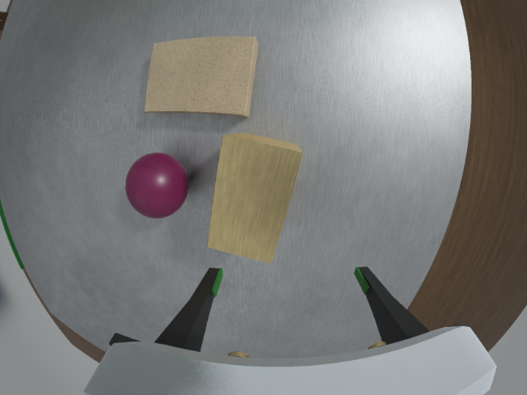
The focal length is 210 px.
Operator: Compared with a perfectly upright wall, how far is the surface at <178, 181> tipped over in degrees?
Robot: 13 deg
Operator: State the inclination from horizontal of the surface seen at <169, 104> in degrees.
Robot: 0 deg
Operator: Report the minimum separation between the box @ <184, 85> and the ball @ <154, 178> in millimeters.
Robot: 33 millimetres
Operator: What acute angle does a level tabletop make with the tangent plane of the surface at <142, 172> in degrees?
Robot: 37 deg
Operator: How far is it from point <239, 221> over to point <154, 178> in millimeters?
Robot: 68 millimetres
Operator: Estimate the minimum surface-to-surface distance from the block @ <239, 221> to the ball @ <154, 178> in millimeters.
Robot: 32 millimetres
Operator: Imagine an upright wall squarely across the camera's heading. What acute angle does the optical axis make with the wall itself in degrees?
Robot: 20 deg
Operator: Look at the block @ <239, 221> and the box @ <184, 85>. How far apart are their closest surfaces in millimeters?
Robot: 13 millimetres
